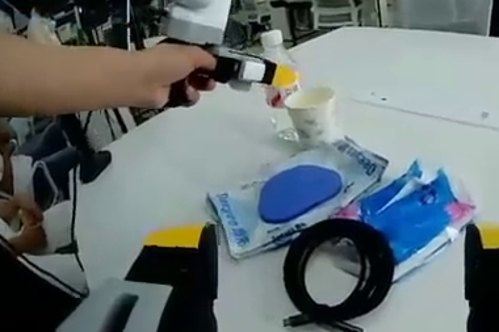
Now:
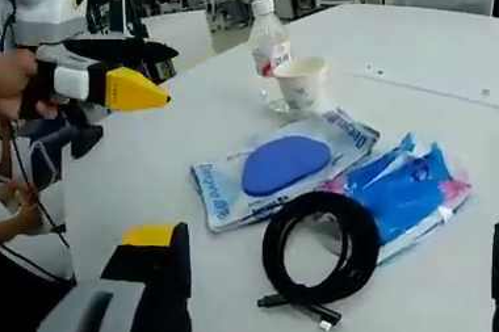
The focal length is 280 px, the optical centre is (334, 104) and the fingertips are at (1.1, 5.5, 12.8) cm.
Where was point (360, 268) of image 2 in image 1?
[377, 287]
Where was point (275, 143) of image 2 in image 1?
[288, 172]
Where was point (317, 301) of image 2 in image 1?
[339, 318]
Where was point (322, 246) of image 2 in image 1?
[341, 268]
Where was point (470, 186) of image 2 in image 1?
[474, 208]
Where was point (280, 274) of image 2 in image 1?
[302, 296]
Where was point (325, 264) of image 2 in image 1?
[345, 285]
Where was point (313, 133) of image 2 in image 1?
[324, 161]
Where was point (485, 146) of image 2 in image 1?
[486, 167]
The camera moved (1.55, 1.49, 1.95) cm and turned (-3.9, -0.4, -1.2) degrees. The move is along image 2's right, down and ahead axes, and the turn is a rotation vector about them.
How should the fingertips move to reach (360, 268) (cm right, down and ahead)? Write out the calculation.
Same point in image 1: (377, 287)
Lens distortion: too large to triangulate
Depth ≈ 20.1 cm
Right of the camera ≈ 2.1 cm
Down from the camera ≈ 13.5 cm
Offset = (right, down, depth) - fingertips = (2.1, 13.5, 20.1) - (1.1, 5.5, 12.8) = (1.0, 8.0, 7.3) cm
If I closed now, would that point be between the fingertips? no
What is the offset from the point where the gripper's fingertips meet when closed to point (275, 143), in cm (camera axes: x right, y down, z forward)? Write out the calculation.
Same point in image 1: (288, 172)
Lens distortion: small
Corrected for the turn = (288, 172) rotated by (3.9, 0.4, 1.2) degrees = (289, 151)
Parallax in x = 289 - 275 = 14 px
Pixels from centre = 289 - 334 = -45 px
Depth = (focal length × move right - pixels from centre × move ahead) / parallax = (280 × 1.55 - (-45) × 1.95) / 14 = (434 - (-87.75)) / 14 = 521.75 / 14 = 37.3 cm
Right of the camera ≈ -8.2 cm
Down from the camera ≈ 5.4 cm
Offset = (right, down, depth) - fingertips = (-8.2, 5.4, 37.3) - (1.1, 5.5, 12.8) = (-9.3, -0.1, 24.5) cm
If I closed now, would that point be between the fingertips? no
